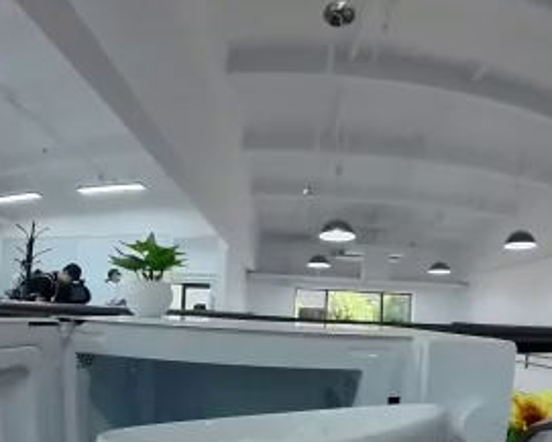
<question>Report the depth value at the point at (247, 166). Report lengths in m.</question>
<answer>4.989</answer>
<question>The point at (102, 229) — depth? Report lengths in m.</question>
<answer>4.806</answer>
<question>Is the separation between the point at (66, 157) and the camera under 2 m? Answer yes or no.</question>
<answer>No</answer>
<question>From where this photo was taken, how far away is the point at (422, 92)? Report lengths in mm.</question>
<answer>3474</answer>
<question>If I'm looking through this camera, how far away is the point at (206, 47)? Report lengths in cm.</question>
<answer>280.2</answer>
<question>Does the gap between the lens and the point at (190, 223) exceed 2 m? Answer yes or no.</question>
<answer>Yes</answer>
